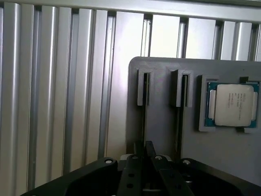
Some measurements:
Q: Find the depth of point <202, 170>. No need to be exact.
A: ~9 cm.
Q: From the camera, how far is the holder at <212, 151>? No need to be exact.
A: ~17 cm.
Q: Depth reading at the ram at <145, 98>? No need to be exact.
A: ~15 cm.
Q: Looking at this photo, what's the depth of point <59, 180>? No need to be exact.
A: ~8 cm.
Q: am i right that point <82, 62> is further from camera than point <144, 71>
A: Yes.
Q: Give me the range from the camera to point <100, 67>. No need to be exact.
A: ~18 cm.
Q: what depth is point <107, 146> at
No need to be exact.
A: ~18 cm.
